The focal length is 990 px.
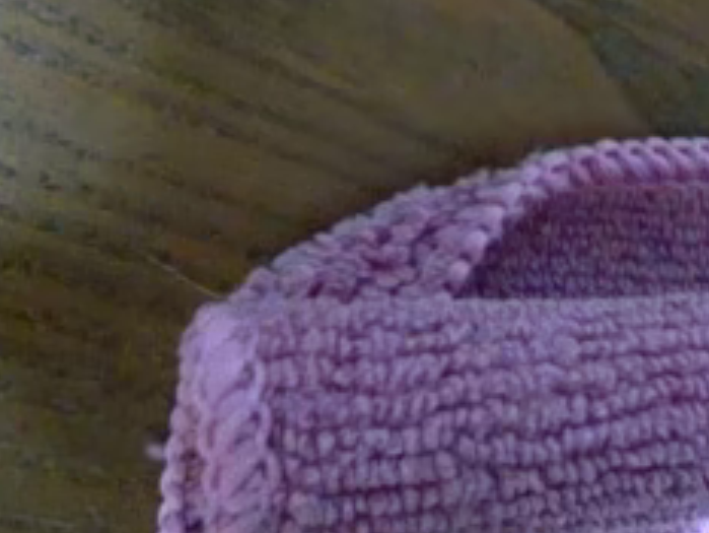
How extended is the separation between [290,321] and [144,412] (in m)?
0.017

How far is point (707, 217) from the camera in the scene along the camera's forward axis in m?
0.096

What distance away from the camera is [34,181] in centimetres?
8.1

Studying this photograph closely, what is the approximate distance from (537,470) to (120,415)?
35 mm

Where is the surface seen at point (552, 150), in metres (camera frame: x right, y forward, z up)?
(0.019, 0.093, 0.011)

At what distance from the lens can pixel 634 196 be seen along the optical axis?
0.093 metres

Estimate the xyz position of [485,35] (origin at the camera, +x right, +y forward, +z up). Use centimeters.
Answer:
(1.2, 8.9, 2.1)

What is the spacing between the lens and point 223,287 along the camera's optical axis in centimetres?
8.8

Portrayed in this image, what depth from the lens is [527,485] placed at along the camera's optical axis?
8.0 centimetres

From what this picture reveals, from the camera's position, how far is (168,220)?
3.33 inches

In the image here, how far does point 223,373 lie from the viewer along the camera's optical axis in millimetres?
78

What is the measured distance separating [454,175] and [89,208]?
1.24 inches

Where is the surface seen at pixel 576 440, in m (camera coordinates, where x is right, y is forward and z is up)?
(0.019, 0.081, -0.014)

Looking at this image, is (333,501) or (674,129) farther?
(674,129)

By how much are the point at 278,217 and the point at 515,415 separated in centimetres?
2.7

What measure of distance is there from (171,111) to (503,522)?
4.3cm

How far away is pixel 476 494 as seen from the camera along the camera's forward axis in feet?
0.258

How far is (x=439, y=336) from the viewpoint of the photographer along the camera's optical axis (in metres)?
0.080
